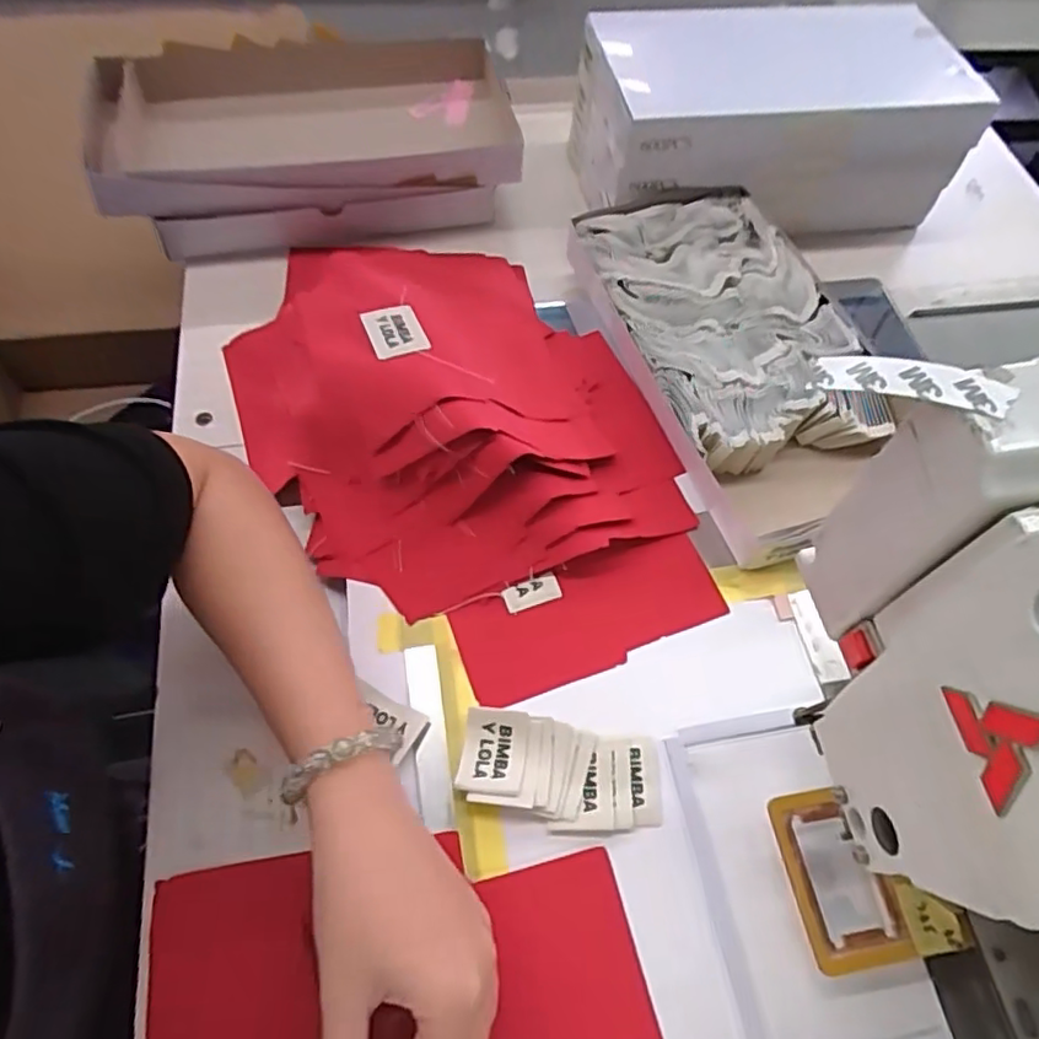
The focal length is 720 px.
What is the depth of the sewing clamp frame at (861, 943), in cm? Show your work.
Edges: (810, 790), (870, 969)
Physical size ≈ 9.5 cm
Apparent size = √((870 − 810)² + (969 − 790)²) = 189 px
Depth = focal length × physical size / apparent size = 720 × 9.5 / 189 = 36.2 cm
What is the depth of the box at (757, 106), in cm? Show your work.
Edges: (572, 120), (995, 112)
Physical size ≈ 37.9 cm
Apparent size = √((995 − 572)² + (120 − 112)²) = 423 px
Depth = focal length × physical size / apparent size = 720 × 37.9 / 423 = 64.5 cm
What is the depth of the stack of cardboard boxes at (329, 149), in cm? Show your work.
Edges: (83, 155), (523, 147)
Physical size ≈ 38.9 cm
Apparent size = √((523 − 83)² + (155 − 147)²) = 440 px
Depth = focal length × physical size / apparent size = 720 × 38.9 / 440 = 63.7 cm
